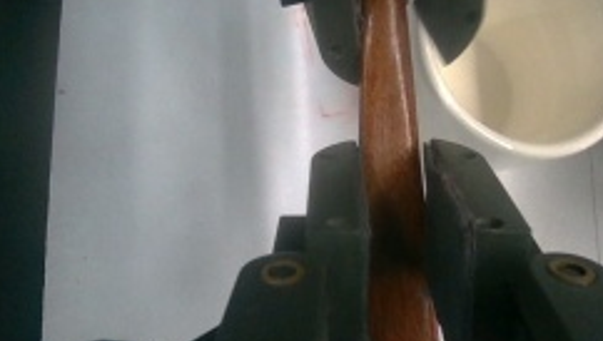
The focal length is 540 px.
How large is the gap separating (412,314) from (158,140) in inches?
5.04

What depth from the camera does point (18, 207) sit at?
0.612 ft

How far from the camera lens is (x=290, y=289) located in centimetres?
6.7

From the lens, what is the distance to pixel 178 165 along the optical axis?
19.3 cm

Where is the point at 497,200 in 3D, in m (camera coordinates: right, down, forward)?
(0.029, 0.004, 0.077)

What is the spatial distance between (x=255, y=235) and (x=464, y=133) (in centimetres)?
8.6

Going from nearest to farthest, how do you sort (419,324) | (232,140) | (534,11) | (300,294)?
(300,294) → (419,324) → (534,11) → (232,140)

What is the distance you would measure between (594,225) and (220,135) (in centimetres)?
14.8

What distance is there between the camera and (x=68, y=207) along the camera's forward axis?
7.41 inches

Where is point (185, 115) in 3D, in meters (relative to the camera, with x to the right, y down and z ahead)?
(-0.040, -0.019, 0.195)

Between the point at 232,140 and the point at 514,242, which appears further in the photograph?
the point at 232,140

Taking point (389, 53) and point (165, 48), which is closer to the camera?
point (389, 53)

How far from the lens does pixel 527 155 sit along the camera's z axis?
0.133 metres

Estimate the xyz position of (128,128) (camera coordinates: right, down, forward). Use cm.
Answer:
(-6.0, -1.5, 19.3)

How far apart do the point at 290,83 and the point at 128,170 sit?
0.064 meters

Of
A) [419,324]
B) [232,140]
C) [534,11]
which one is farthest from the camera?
[232,140]

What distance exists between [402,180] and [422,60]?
51 mm

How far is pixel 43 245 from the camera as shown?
0.186 meters

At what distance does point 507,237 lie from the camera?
0.228 ft

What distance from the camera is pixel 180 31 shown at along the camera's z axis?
0.649 feet

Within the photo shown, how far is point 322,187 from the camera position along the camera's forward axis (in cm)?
8.4

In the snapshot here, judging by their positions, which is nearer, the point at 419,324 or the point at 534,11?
the point at 419,324

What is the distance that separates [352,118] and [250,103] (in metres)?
0.038
